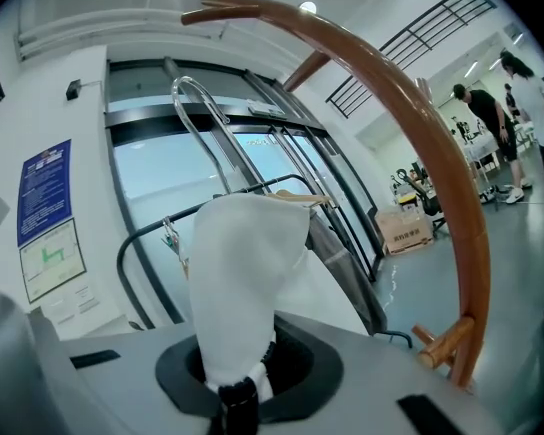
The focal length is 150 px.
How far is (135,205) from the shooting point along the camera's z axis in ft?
2.24

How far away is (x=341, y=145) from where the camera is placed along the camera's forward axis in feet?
9.48

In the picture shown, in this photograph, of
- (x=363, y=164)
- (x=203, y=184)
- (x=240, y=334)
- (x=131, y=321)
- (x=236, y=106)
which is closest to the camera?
(x=240, y=334)

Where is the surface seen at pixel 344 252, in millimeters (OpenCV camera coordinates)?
(269, 124, 525)

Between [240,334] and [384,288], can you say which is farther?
[384,288]

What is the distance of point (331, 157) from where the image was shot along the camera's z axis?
254.6 cm

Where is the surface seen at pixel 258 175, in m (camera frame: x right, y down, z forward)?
(-0.105, -0.341, 1.205)

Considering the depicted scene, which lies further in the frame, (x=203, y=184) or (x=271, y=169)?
(x=271, y=169)

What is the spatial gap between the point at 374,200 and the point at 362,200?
0.52 metres

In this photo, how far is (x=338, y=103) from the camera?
3.38 metres

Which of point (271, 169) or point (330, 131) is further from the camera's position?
point (330, 131)

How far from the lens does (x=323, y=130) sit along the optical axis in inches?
110.58

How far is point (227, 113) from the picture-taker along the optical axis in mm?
1318

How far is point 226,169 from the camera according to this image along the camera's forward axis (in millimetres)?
1189

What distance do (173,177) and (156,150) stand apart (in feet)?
0.97

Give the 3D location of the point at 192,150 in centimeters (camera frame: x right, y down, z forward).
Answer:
(-63.6, -56.3, 109.6)

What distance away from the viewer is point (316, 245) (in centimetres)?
55.6

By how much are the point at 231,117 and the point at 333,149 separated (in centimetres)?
231.9

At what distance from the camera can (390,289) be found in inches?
57.02

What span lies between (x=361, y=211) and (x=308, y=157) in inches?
47.42

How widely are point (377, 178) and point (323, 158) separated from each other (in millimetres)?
1425

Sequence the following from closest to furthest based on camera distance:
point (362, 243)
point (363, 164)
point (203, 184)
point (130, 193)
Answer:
point (130, 193) → point (203, 184) → point (362, 243) → point (363, 164)

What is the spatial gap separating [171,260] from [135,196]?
1.531 ft
